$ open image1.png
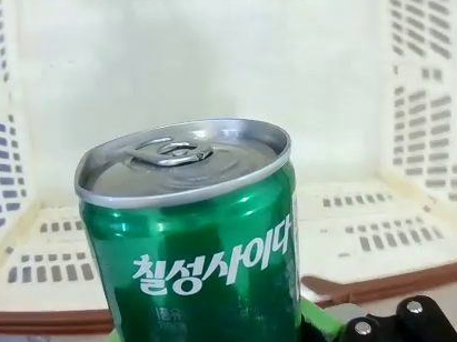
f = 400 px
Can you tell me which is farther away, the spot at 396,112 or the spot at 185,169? spot at 396,112
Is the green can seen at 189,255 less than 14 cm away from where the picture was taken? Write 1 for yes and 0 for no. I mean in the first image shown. 1
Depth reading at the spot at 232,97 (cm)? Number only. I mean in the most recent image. 38.2
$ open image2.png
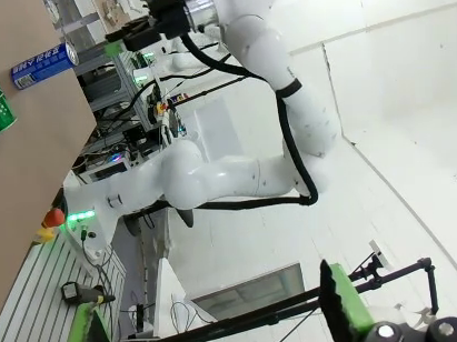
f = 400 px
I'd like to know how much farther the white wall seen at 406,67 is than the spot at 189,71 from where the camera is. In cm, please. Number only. 194.5
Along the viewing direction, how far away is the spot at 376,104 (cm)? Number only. 489.2
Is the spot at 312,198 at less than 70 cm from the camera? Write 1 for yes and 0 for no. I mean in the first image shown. 1
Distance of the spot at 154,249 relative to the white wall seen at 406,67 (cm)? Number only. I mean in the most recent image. 373.9
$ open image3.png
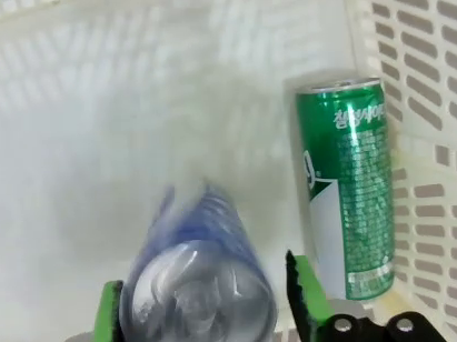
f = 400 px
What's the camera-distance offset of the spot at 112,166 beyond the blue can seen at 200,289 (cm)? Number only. 11.3
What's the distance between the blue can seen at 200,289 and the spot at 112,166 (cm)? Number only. 13.5
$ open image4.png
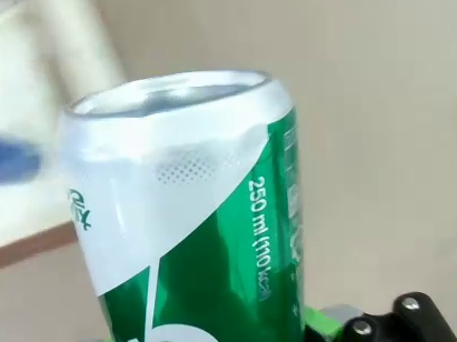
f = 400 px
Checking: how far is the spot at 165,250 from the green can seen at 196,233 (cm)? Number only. 0.7
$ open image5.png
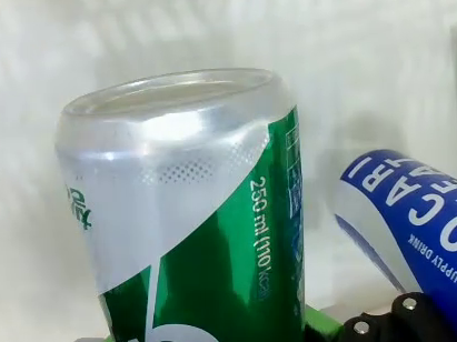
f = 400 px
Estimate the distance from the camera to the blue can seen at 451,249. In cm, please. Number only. 11.5
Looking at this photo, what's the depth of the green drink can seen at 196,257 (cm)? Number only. 8.0
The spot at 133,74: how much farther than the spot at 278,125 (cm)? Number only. 9.7
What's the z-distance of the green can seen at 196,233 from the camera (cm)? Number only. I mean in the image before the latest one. 7.8
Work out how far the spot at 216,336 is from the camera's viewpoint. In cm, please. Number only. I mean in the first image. 9.0
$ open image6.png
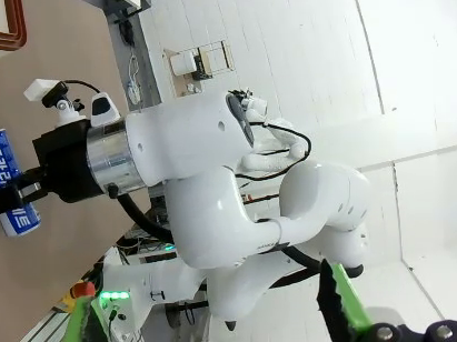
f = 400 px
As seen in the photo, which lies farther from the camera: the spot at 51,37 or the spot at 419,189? spot at 419,189
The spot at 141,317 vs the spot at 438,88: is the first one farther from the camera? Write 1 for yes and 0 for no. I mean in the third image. 0
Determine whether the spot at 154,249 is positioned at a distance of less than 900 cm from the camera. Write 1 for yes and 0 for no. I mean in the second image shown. 1
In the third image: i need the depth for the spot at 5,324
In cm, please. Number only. 25.2
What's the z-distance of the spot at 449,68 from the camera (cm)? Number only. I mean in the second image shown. 469.3
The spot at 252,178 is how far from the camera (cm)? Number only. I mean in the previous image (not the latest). 7.9
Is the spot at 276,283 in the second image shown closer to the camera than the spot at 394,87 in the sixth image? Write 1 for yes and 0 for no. 1
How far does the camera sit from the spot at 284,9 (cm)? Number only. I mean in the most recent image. 413.4
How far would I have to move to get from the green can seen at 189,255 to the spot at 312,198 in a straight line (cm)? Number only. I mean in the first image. 31.3
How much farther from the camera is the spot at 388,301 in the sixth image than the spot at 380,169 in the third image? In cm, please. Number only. 372.8
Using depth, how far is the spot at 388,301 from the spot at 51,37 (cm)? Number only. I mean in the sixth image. 418.0
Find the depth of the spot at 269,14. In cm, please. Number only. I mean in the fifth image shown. 17.8
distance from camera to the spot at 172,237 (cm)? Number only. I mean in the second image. 452.3
